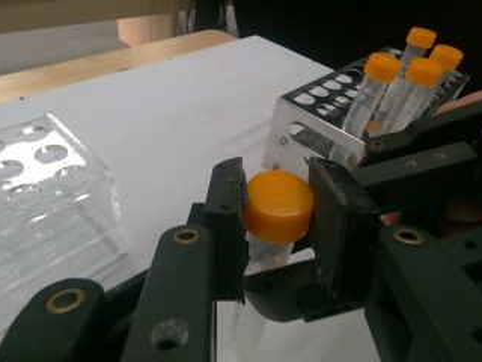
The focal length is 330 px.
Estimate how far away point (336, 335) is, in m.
0.204
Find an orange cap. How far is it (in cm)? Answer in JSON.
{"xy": [279, 210], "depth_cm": 9.1}
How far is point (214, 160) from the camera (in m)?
0.315
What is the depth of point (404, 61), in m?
0.289
